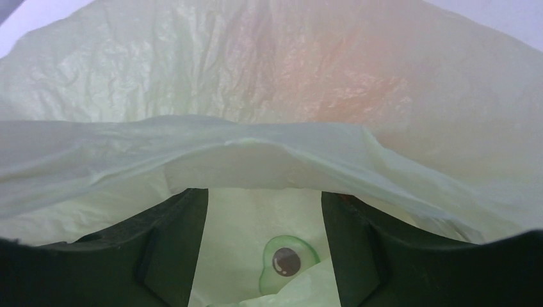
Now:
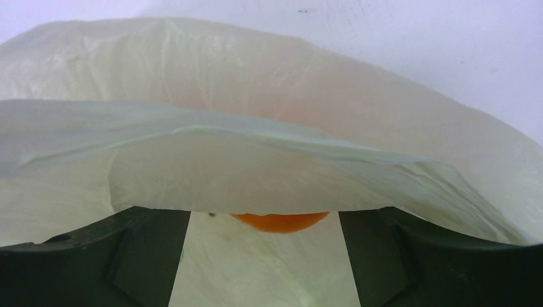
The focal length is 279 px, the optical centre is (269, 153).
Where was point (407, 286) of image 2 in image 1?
on the gripper
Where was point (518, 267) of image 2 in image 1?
on the gripper
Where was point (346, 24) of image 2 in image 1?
out of view
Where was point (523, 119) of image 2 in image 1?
out of view
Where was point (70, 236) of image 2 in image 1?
on the gripper
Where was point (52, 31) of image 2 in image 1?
out of view
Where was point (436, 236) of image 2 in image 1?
on the gripper
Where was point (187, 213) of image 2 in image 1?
on the gripper
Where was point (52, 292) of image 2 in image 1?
on the gripper
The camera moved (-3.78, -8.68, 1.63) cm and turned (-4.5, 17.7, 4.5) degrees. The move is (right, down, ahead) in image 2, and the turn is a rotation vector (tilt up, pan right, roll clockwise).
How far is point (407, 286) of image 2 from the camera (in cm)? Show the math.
Same point in image 1: it moves with the camera, so can't triangulate
Estimated depth ≈ 7.7 cm
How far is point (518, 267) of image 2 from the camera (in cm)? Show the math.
Same point in image 1: it moves with the camera, so can't triangulate
Estimated depth ≈ 4.6 cm
